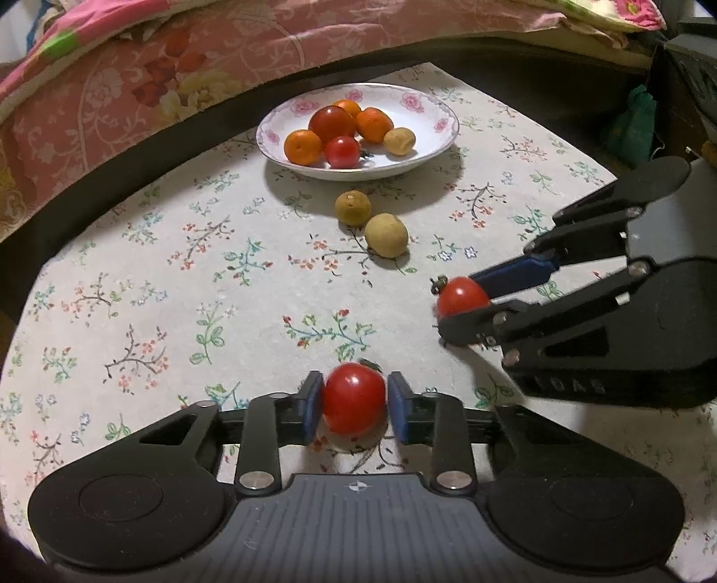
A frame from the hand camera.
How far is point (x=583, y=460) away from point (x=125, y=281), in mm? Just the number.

298

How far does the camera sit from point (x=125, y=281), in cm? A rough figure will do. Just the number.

22

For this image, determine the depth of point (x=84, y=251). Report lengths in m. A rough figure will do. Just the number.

0.25

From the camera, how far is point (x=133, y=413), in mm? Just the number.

164

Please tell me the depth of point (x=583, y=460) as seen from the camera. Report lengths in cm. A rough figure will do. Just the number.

6

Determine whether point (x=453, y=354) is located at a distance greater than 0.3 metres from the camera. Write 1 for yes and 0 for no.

0

